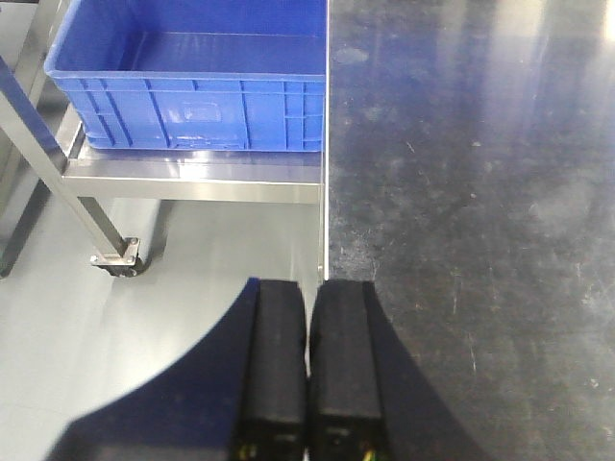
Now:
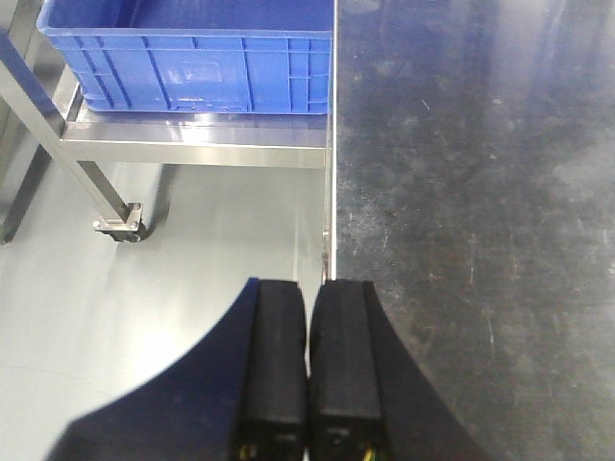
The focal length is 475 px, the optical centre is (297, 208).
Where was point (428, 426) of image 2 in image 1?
on the gripper
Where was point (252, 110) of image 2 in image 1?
[249, 148]
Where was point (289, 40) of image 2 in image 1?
[285, 83]
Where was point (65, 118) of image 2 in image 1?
[67, 155]
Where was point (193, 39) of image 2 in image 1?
[193, 82]
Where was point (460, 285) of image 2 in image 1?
[444, 315]
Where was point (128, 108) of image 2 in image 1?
[129, 145]
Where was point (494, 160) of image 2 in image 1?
[474, 199]
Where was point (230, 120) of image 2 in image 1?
[227, 157]
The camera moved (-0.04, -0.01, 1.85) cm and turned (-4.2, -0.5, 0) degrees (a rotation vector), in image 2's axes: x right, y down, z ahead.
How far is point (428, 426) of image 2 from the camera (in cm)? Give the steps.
Match in image 1: it moves with the camera, so can't triangulate
Depth by eye ≈ 7.2 cm
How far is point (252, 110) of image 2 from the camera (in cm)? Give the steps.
Match in image 1: (249, 148)
Lens distortion: small
Corrected for the turn = (249, 148) rotated by (4.2, 0.5, 0) degrees = (253, 112)
Parallax in y = 112 − 110 = 2 px, too small to triangulate
Depth by eye ≈ 79.2 cm
